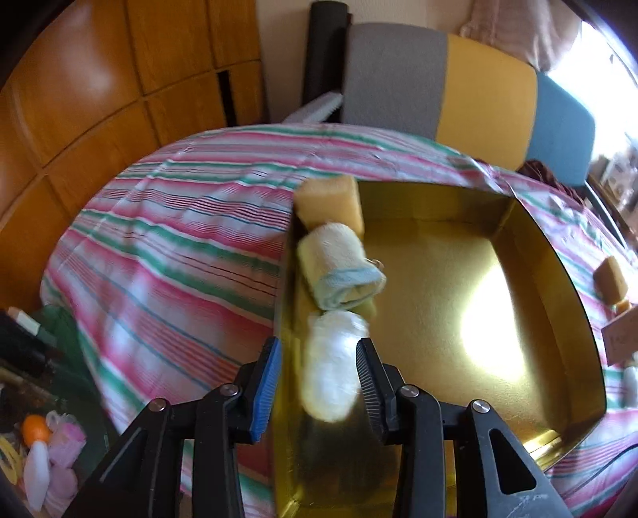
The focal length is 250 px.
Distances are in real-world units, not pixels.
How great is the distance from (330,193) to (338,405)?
167 mm

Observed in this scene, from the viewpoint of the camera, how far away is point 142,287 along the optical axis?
0.222m

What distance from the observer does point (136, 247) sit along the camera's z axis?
25.3 cm

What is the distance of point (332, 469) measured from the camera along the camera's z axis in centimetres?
13.0

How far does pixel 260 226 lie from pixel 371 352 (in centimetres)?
21.6

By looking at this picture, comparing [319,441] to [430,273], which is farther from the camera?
[430,273]

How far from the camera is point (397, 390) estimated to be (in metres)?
0.078

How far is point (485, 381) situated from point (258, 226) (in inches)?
11.07

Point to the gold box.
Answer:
(530, 247)

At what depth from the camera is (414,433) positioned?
0.185 feet

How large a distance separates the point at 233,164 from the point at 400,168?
0.920 feet

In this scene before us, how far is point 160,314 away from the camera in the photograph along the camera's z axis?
20.8cm

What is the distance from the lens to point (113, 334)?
182mm

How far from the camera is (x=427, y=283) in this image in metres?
0.217

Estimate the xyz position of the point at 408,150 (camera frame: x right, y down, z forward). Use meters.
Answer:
(0.167, -0.234, 0.379)

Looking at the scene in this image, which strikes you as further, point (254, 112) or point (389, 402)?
point (254, 112)

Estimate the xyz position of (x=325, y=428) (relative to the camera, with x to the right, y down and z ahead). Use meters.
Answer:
(0.006, 0.104, 0.149)

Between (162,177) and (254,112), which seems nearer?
(162,177)

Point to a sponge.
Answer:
(329, 199)
